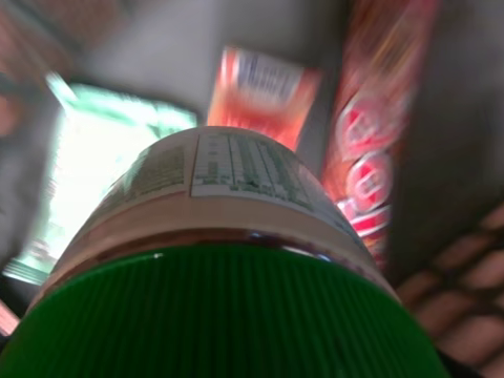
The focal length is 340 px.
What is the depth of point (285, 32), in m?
0.20
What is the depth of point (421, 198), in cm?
21.4
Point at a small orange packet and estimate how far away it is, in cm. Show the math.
Location: (265, 85)
Opposite edges: (215, 84), (308, 110)
Size in the image = √((308 - 215)² + (110 - 84)²) = 97 px
True size ≈ 5.2 cm
Distance = focal length × true size / size in the image = 340 × 5.2 / 97 = 18.2 cm
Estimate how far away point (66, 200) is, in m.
0.19
